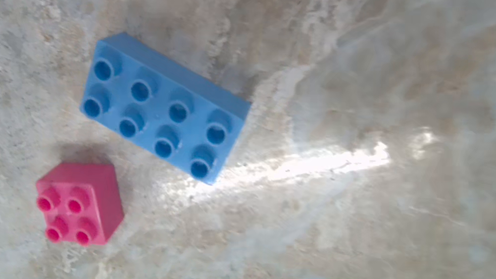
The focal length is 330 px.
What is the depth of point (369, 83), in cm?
13.0
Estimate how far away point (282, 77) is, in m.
0.137
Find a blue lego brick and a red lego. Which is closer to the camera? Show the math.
Blue lego brick: at (149, 98), depth ~ 12.8 cm
Red lego: at (79, 197), depth ~ 15.2 cm
Compare the depths: 12.8 < 15.2
Closer to the camera: blue lego brick
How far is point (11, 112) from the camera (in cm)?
17.3
